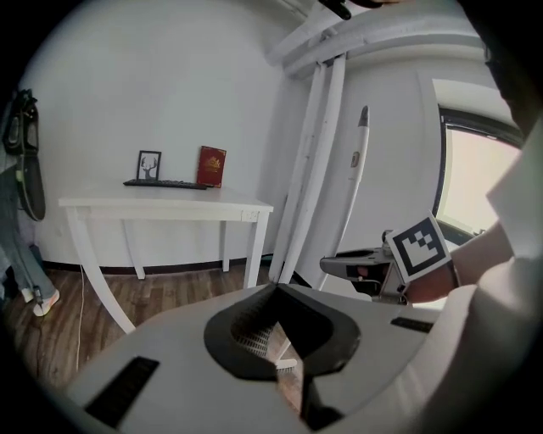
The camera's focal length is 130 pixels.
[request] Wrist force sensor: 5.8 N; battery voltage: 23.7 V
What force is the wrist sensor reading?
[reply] The wrist force sensor reads 5.8 N.
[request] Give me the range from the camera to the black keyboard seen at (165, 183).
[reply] Approximately 519mm.
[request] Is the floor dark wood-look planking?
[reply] Yes, the floor has dark wood-look planks.
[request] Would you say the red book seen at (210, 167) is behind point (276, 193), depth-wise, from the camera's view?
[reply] Nope.
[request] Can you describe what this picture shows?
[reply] A wide-angle view of a room with white walls and a wooden floor, where a white table holds a few items and gripper hardware fills the foreground, with people partly visible at the sides.
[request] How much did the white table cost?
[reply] I can't tell the table's price from the photo.
